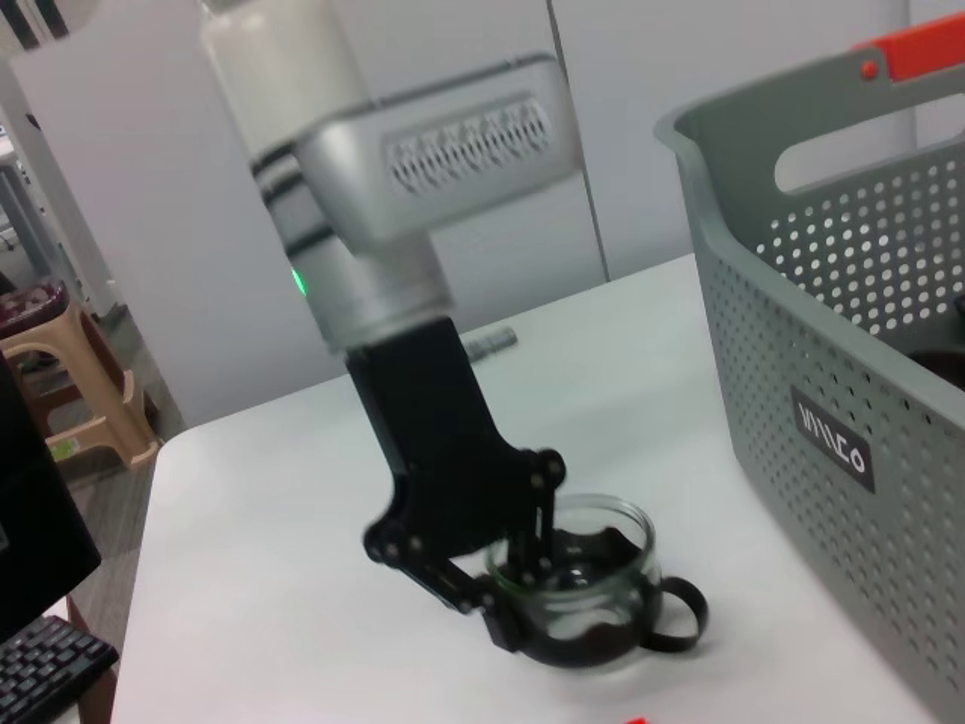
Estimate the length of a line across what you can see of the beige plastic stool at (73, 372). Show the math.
Actual span ≈ 46.1 cm
Edges: (32, 290), (110, 446)
Span in the image = √((110 - 32)² + (446 - 290)²) = 174 px
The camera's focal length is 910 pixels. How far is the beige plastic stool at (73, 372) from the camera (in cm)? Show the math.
Distance from the camera = focal length × actual span / span in the image = 910 × 46.1 / 174 = 241.1 cm
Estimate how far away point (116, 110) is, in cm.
67.1
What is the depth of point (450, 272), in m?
0.765
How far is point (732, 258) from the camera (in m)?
0.366
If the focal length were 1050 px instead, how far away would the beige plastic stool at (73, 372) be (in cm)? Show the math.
Distance from the camera = focal length × actual span / span in the image = 1050 × 46.1 / 174 = 278.2 cm
